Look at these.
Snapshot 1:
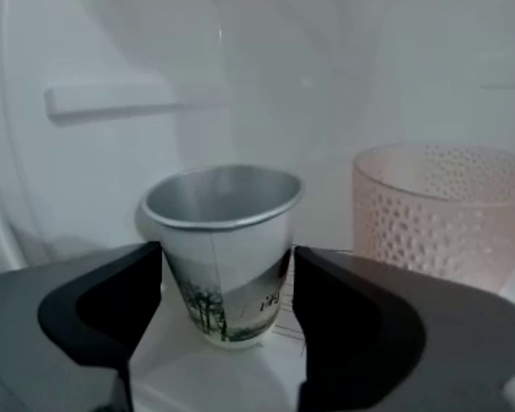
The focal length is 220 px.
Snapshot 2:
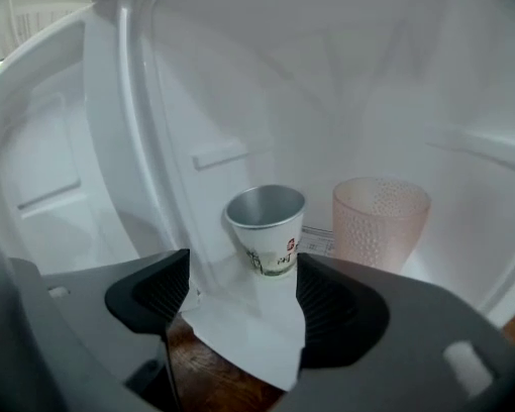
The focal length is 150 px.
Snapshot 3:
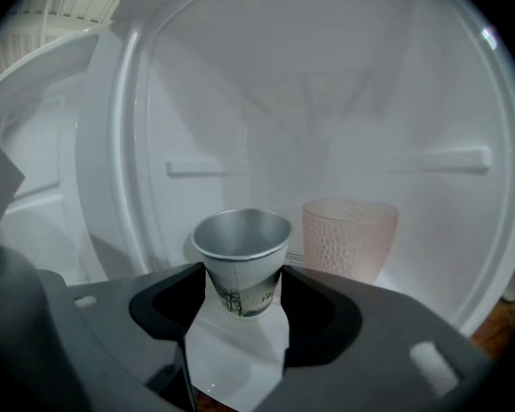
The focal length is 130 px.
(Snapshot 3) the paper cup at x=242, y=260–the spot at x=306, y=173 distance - 16 centimetres.
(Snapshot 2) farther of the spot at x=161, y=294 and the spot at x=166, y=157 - The spot at x=166, y=157.
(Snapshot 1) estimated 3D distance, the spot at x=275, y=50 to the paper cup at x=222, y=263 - 16 centimetres.
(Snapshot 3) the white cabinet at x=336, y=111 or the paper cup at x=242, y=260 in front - The paper cup.
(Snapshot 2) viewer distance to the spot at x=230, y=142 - 16 centimetres.
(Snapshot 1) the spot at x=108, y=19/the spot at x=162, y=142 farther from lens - The spot at x=162, y=142.
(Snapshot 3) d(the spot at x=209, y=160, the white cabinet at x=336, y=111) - 18 centimetres.
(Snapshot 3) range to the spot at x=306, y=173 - 18 centimetres.
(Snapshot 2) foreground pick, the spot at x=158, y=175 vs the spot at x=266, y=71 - The spot at x=158, y=175.
